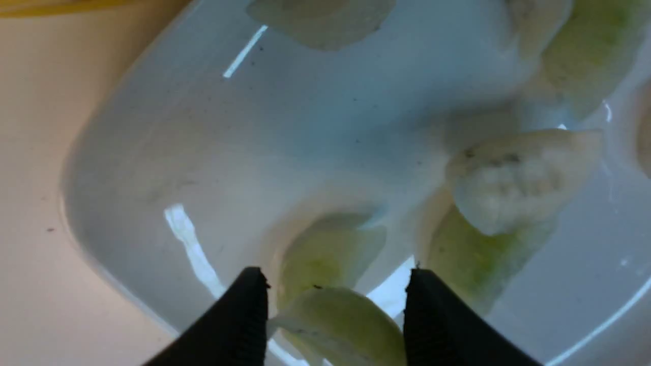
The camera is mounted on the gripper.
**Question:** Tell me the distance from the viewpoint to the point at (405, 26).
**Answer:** 5.3 inches

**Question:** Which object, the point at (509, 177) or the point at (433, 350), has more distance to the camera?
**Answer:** the point at (509, 177)

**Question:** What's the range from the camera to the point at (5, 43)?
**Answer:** 5.0 inches

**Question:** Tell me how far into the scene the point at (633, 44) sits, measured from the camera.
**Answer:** 5.6 inches

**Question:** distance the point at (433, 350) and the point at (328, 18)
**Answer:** 3.5 inches

